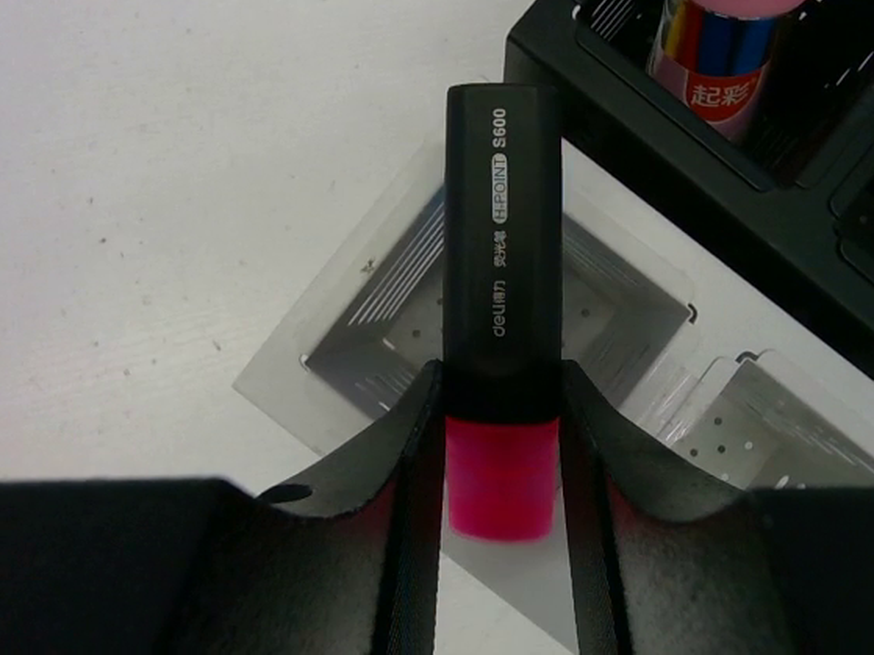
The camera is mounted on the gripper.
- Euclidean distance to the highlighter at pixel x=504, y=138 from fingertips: 2.1 in.
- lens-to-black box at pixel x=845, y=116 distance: 6.7 in.
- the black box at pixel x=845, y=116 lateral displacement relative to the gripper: 3.7 in to the right.
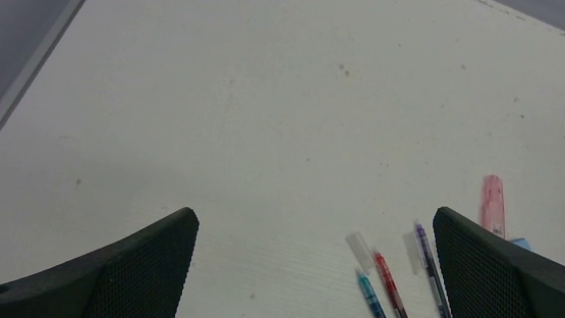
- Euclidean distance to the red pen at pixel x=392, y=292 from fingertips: 11.1 in.
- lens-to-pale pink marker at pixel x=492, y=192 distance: 19.1 in.
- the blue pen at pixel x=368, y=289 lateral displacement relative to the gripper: 1.8 in to the right.
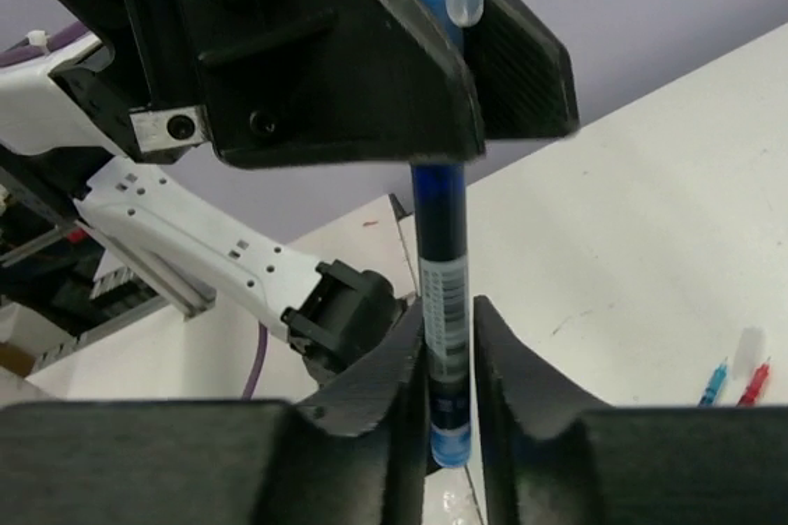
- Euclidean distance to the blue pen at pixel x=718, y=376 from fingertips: 13.5 in.
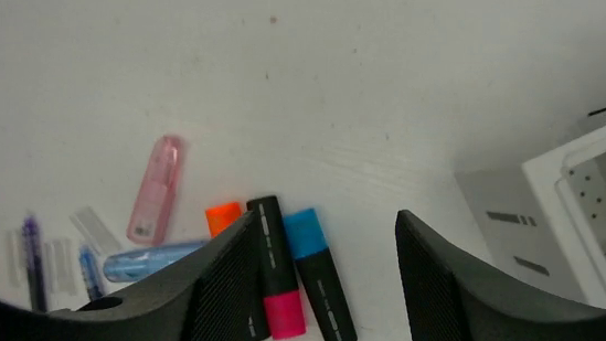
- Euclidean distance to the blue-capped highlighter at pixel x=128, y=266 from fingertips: 9.4 in.
